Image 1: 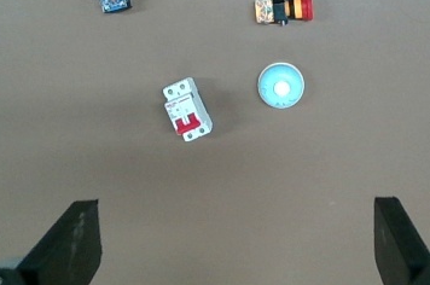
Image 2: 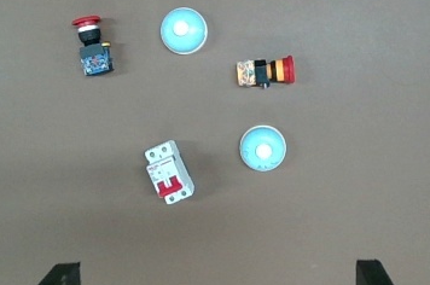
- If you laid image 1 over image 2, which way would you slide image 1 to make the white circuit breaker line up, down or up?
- Down
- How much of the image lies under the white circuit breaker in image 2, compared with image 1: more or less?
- Less
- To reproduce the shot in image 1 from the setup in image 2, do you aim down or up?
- Down
